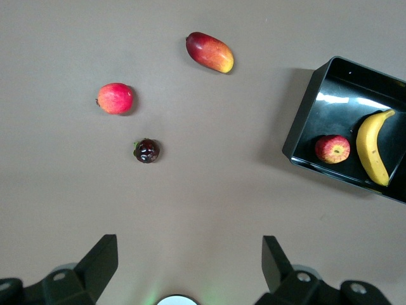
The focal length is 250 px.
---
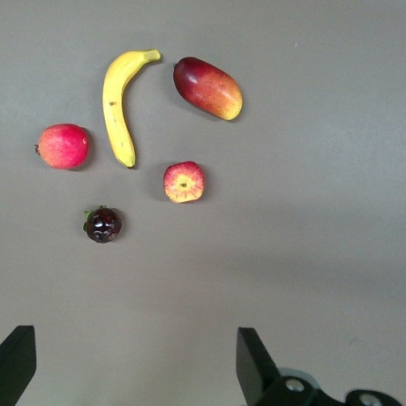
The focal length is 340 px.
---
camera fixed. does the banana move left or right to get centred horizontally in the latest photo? right
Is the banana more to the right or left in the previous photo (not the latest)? right
